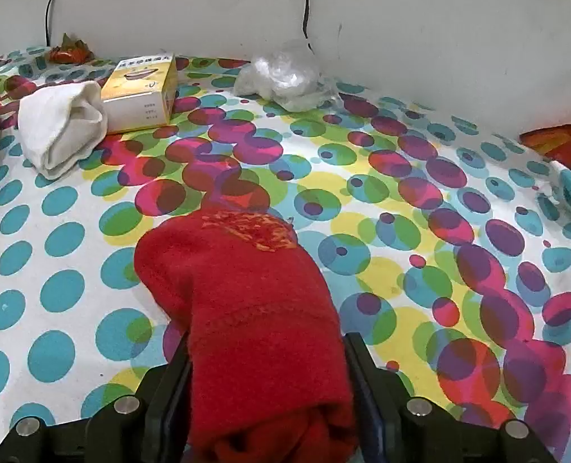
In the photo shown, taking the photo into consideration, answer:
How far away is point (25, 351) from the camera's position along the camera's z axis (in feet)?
0.374

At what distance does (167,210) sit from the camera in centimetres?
17.5

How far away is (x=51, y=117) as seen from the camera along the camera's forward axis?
0.168 m

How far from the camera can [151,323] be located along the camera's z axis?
0.131 meters

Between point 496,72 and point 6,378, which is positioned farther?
point 496,72

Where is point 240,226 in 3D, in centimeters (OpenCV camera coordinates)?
(-1.5, -0.2, 11.3)

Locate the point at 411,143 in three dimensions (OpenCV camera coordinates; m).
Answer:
(0.091, -0.064, 0.232)

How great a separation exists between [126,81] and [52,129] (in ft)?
0.248

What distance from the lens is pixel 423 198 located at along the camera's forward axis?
0.627ft

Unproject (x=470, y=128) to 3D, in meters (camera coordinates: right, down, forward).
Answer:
(0.160, -0.090, 0.259)

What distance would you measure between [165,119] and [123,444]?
8.51 inches

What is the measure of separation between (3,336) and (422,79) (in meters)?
0.344

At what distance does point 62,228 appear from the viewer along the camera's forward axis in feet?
0.534

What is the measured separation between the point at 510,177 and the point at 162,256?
0.240 m

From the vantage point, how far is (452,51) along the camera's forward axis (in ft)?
0.776

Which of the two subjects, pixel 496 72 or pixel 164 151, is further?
pixel 496 72

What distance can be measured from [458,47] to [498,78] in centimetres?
4.4

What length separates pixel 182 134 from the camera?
0.224 m

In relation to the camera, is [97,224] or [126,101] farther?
[126,101]

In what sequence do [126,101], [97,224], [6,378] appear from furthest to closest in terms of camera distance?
[126,101] → [97,224] → [6,378]

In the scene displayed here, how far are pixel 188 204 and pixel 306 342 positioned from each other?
0.394 ft

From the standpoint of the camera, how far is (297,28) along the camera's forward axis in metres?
0.274

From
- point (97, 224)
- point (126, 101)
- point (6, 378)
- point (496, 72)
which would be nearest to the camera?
point (6, 378)
